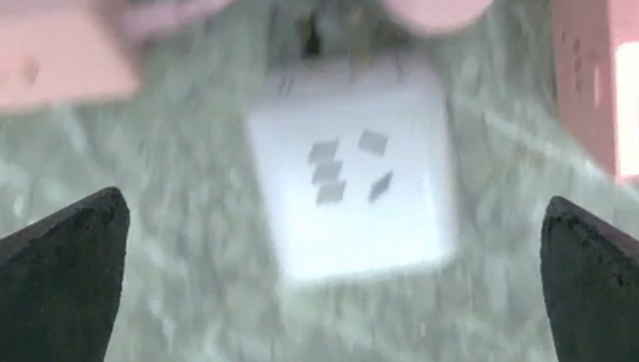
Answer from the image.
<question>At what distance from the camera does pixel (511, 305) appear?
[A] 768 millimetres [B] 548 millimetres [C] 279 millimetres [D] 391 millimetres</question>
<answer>C</answer>
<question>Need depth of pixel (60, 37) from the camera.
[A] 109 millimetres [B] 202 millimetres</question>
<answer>B</answer>
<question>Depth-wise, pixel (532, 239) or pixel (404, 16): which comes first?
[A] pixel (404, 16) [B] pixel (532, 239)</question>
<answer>A</answer>
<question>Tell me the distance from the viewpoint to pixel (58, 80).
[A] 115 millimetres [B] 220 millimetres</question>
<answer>B</answer>
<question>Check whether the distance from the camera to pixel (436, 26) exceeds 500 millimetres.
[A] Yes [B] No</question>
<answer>B</answer>
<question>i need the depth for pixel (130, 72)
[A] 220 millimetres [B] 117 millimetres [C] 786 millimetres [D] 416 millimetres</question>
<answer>A</answer>
